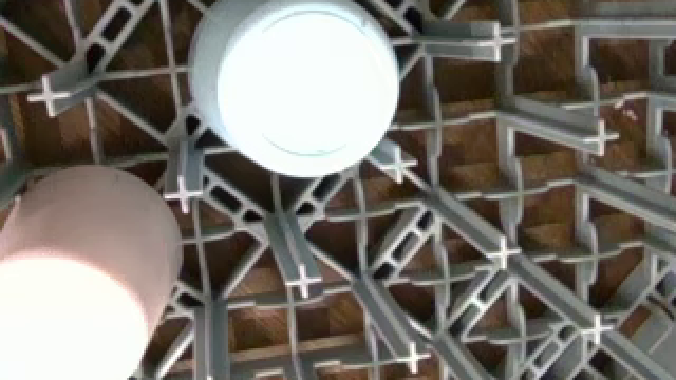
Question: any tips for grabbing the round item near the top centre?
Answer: Grip it gently around its sides and lift it straight up so it clears the nearby prongs.

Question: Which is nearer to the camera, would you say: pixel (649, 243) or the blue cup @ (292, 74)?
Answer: The blue cup @ (292, 74).

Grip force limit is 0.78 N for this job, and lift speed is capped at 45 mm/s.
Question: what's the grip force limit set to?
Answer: The grip force limit is 0.78 N.

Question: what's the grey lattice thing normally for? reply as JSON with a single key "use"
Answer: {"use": "holding dishes while they are washed or dried"}

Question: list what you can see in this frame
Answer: A pale bluish-white cup, a pinkish cup, a grey plastic rack with prongs, and a brown wood-look surface underneath.

